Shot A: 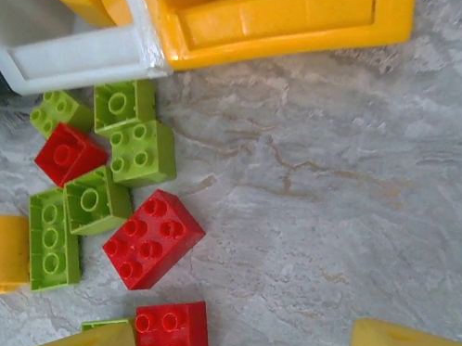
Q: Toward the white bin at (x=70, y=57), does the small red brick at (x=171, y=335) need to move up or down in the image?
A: up
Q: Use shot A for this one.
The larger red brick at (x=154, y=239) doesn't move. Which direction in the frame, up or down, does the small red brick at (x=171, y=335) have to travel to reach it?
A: up
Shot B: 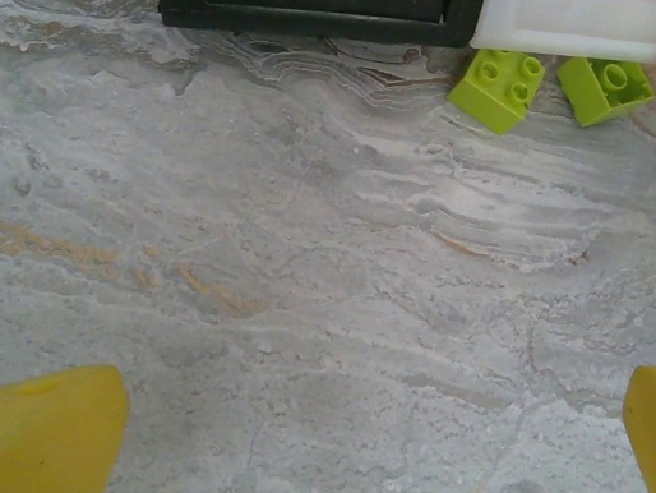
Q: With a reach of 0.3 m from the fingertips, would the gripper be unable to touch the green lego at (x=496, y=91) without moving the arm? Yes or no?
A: No
